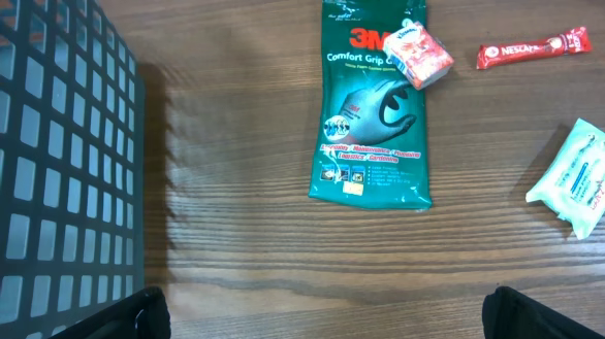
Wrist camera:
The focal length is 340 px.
Q: My fingers need to get to the grey basket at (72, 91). Left or right, up or down, forward or back, by how much each in millimeters? Return JSON. Use signs: + is right and down and forward.
A: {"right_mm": -206, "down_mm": -24, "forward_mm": 199}
